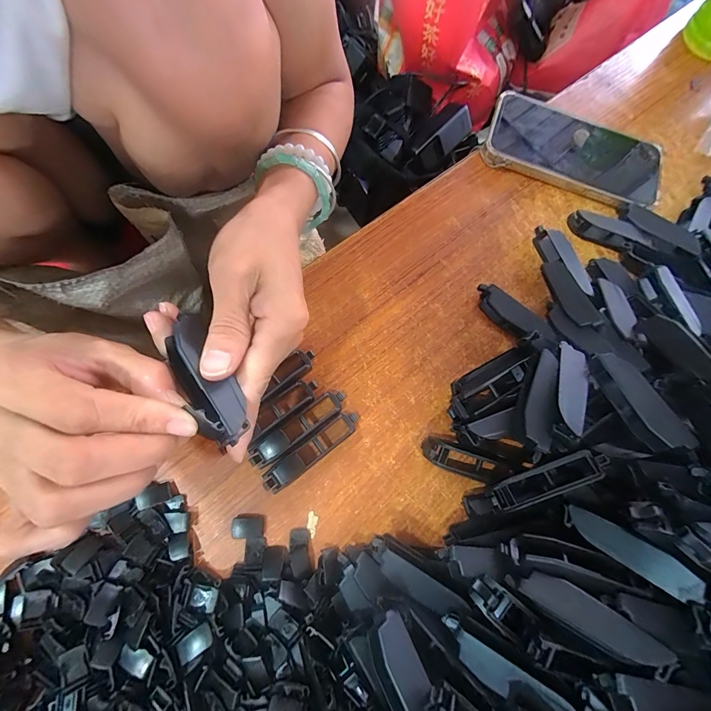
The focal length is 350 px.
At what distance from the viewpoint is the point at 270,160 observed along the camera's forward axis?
240mm

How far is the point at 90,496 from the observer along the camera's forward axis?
0.427 ft

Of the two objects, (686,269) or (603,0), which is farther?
(603,0)

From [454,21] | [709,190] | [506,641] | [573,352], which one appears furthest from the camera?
[454,21]

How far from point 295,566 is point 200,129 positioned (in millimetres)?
274

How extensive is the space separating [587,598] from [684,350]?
0.171m

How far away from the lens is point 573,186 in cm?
31.9

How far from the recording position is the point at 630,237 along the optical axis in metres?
0.306

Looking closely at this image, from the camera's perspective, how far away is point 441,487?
0.830 ft

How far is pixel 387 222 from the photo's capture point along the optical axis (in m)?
0.300

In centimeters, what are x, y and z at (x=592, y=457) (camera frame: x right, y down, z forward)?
(14.6, 6.3, 21.4)

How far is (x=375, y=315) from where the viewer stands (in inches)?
11.00

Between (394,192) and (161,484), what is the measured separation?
59.9cm

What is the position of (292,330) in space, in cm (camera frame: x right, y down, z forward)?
(-3.2, -1.2, 17.2)

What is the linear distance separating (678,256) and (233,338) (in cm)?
37.6

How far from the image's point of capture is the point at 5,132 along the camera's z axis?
8.03 inches

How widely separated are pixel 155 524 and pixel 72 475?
122mm

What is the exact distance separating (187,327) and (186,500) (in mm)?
129

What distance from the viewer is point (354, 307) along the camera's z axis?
27.9 centimetres

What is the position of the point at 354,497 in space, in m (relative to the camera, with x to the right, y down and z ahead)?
(-0.001, 0.101, 0.245)

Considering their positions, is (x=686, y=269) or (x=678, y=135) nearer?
(x=686, y=269)

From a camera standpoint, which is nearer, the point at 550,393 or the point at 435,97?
the point at 550,393

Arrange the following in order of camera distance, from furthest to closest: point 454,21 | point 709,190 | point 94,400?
point 454,21
point 709,190
point 94,400
